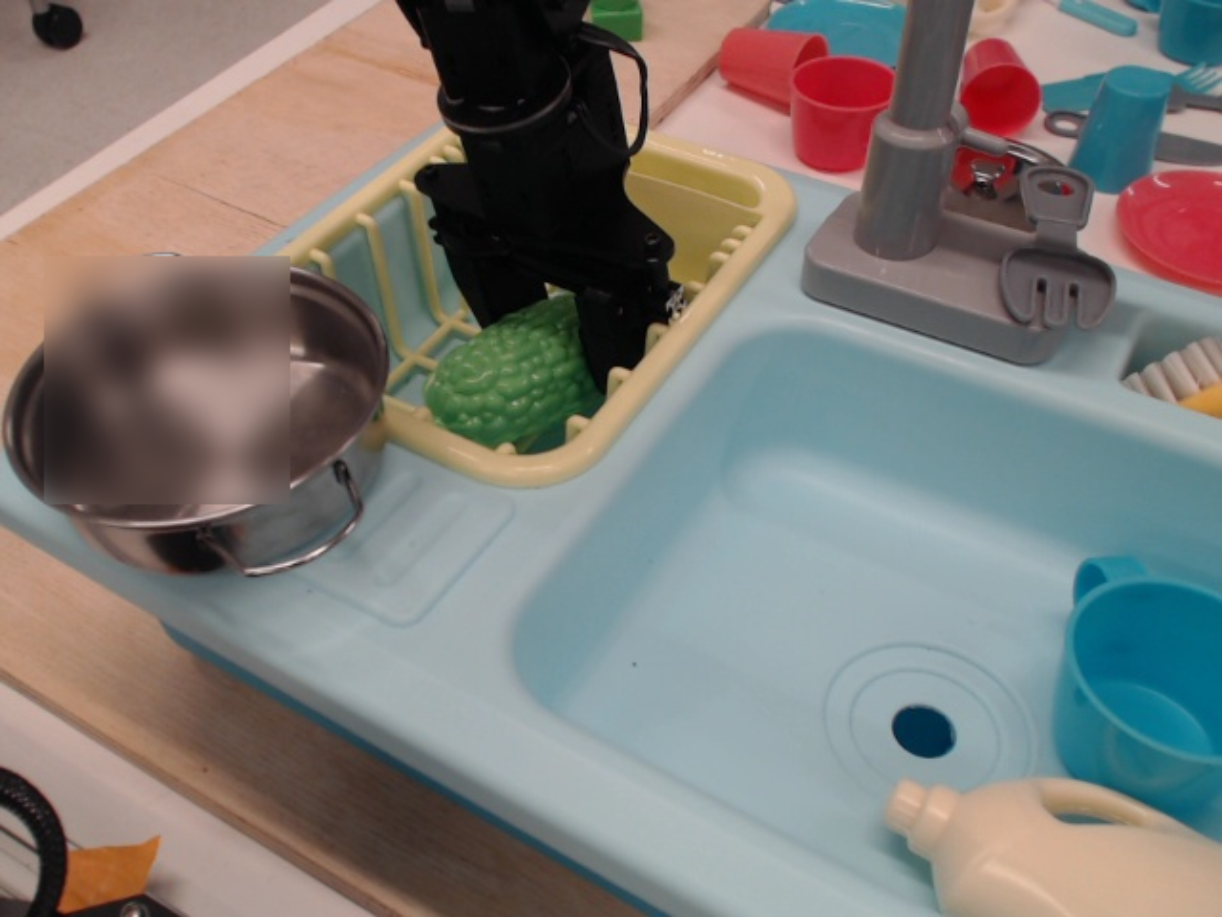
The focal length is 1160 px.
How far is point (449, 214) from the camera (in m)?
0.405
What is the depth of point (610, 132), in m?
0.367
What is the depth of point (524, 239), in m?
0.366
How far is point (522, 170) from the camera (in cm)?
34.3
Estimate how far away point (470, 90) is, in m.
0.329
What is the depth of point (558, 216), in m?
0.361
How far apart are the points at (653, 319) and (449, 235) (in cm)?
7.8
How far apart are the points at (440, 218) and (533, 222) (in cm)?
5.9
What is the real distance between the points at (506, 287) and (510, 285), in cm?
0.2
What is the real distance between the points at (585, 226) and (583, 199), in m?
0.011
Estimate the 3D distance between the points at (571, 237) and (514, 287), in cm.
6.2
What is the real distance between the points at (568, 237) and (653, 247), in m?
0.028
